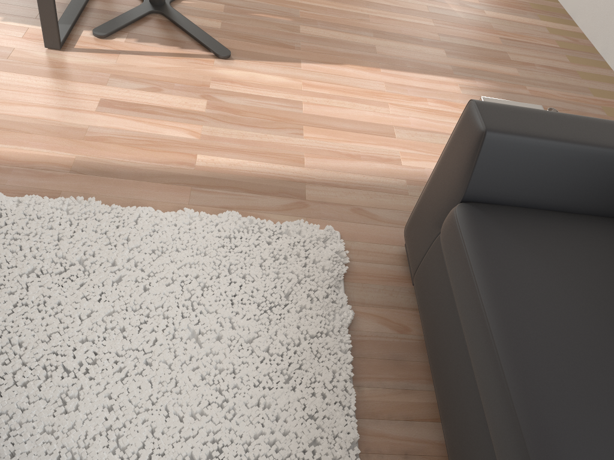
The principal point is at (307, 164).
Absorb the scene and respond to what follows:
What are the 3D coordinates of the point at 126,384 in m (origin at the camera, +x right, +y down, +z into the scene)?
(-0.45, 0.55, 1.32)

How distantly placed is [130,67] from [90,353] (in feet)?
4.36

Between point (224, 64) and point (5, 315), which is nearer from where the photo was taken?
point (5, 315)

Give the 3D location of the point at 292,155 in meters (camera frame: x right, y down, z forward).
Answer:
(-0.06, -0.04, 2.10)

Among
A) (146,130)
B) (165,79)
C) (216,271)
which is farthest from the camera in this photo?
(165,79)

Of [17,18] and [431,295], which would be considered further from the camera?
[17,18]

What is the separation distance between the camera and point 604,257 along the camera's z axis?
4.41ft

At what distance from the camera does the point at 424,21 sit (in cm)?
319

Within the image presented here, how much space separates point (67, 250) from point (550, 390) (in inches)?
51.7

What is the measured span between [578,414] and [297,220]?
103 cm

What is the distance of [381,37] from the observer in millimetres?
2946

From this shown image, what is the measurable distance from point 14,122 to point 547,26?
3185mm

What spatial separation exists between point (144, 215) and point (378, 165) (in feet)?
3.11

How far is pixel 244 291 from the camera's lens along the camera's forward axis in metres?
1.58

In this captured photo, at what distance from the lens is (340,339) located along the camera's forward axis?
1.53m

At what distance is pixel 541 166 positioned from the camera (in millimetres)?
1402

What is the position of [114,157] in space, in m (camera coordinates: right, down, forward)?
(-0.70, -0.03, 1.91)

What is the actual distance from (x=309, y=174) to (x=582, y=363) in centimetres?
116

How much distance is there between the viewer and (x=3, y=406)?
1.23m

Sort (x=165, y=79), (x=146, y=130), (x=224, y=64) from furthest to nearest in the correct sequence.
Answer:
(x=224, y=64)
(x=165, y=79)
(x=146, y=130)

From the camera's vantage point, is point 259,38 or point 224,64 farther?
point 259,38

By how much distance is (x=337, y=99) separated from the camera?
2.44 m

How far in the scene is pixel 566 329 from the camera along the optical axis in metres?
1.16
